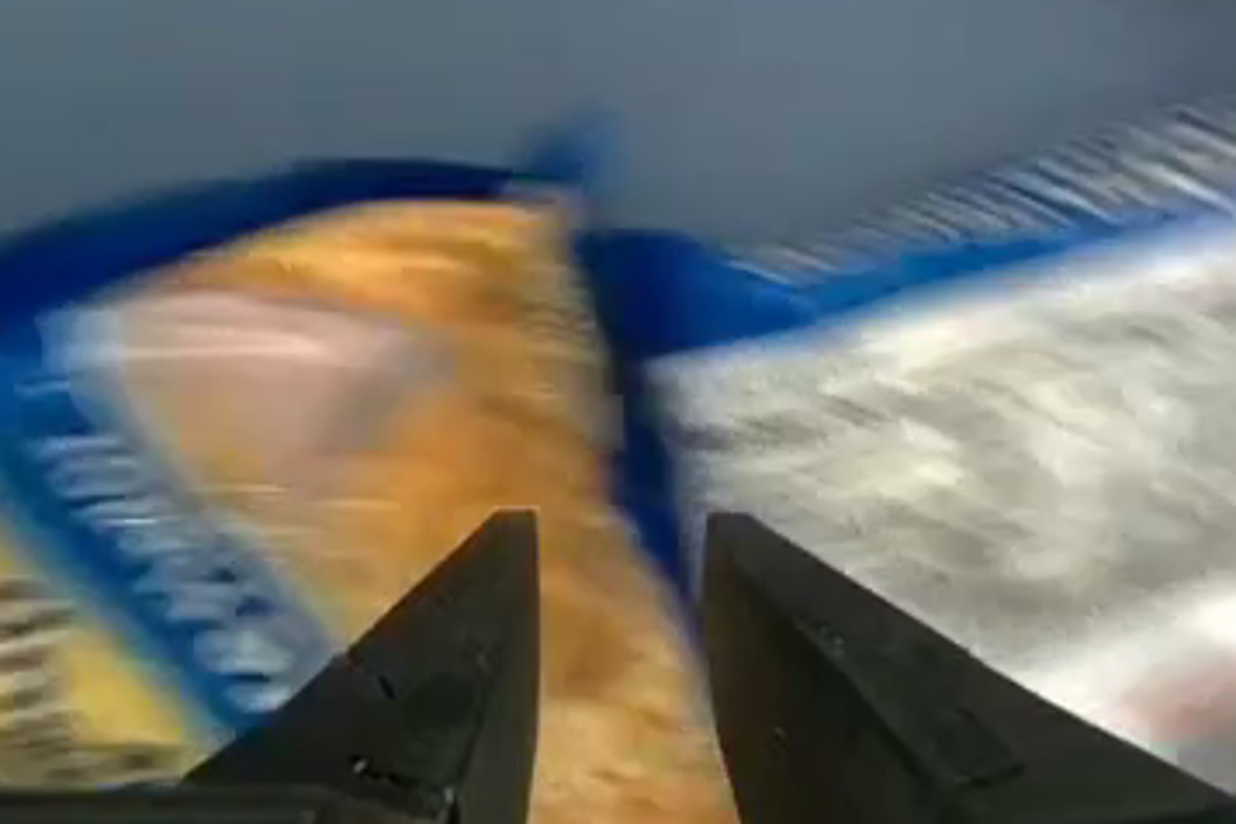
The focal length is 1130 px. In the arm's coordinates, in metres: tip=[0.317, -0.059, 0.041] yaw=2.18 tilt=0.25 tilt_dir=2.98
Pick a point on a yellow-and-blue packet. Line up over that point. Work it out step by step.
Yellow-and-blue packet: pixel (98, 527)
Where the gripper would land: (582, 504)
Gap right in the picture: about -0.052 m
Gap up in the picture: about 0.001 m
Picture right, in the arm's axes = (cos(yaw), sin(yaw)) = (cos(2.18), sin(2.18)) = (-0.572, 0.820)
Picture up, in the arm's axes = (-sin(yaw), cos(yaw)) = (-0.820, -0.572)
Move = gap right * picture right + gap up * picture up = -0.052 * (-0.572, 0.820) + 0.001 * (-0.820, -0.572) = (0.029, -0.043) m
Goal = tip + move = (0.317, -0.059) + (0.029, -0.043) = (0.346, -0.102) m
Length of the move = sqrt(0.029^2 + (-0.043)^2) = 0.052 m
Lined up already (within 0.02 m)? 0.052 >= 0.02, so no
